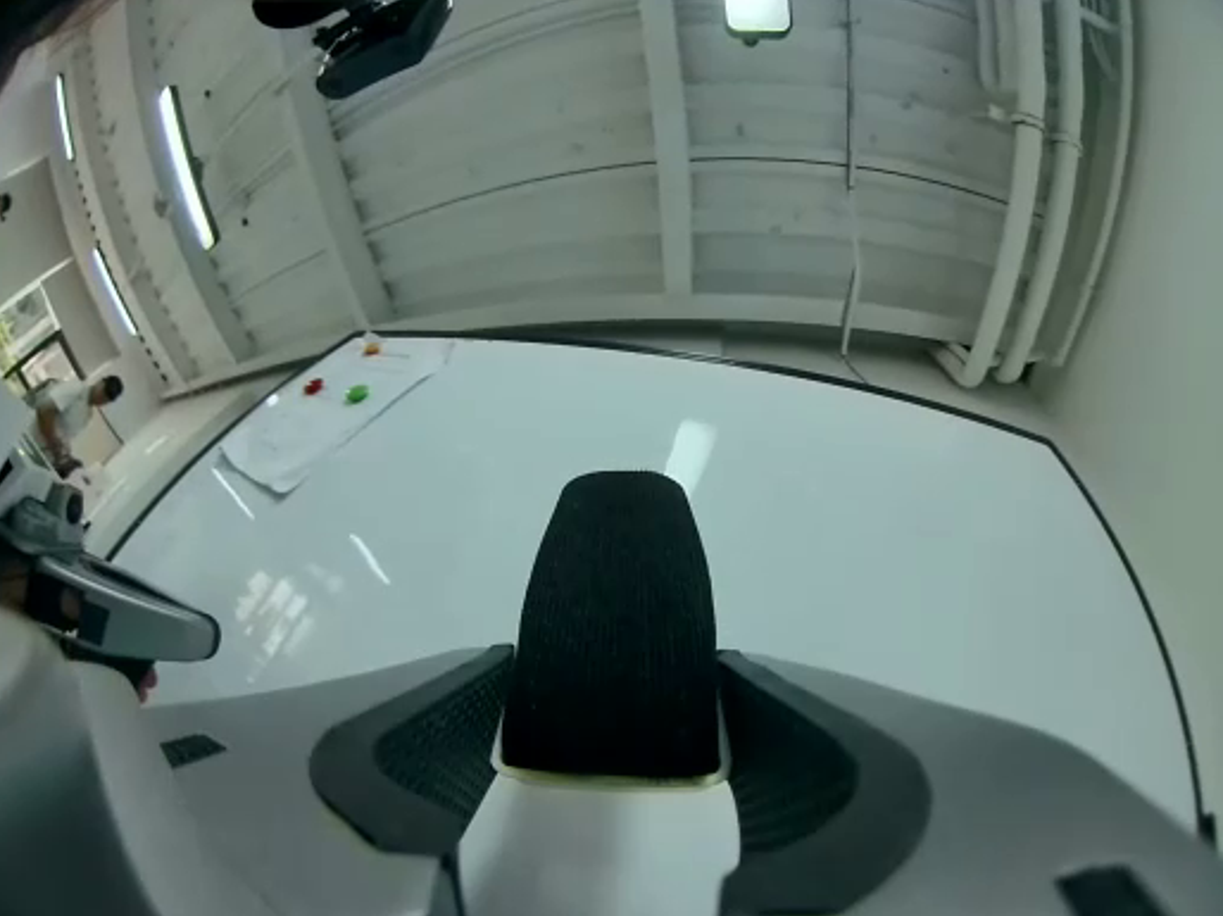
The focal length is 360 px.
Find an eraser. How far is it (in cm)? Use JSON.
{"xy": [612, 622], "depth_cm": 9.7}
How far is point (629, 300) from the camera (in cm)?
139.7
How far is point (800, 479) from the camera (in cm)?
29.3
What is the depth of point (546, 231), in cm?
143.9
